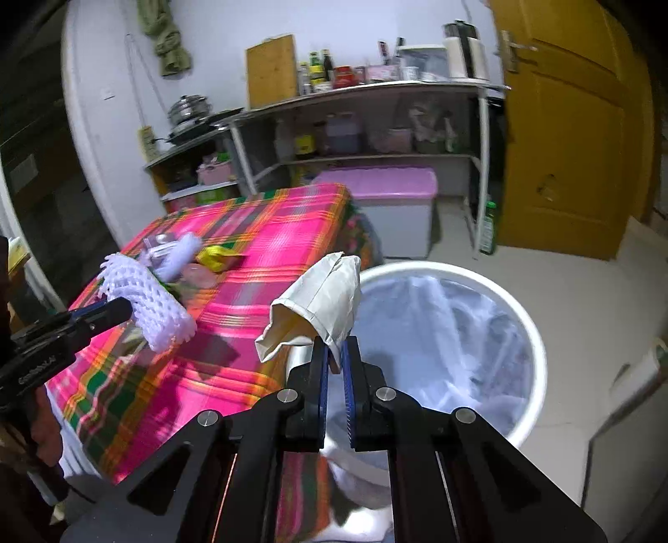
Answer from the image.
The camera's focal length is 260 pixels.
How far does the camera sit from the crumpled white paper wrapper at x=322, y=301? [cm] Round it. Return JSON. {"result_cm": 12}
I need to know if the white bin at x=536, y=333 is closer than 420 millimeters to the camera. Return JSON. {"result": true}
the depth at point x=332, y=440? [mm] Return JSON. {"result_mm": 167}
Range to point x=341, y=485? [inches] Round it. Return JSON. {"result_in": 7}
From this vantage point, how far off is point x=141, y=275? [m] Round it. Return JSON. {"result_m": 0.15}
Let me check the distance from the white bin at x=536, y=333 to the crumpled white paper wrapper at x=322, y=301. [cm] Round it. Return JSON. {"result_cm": 22}
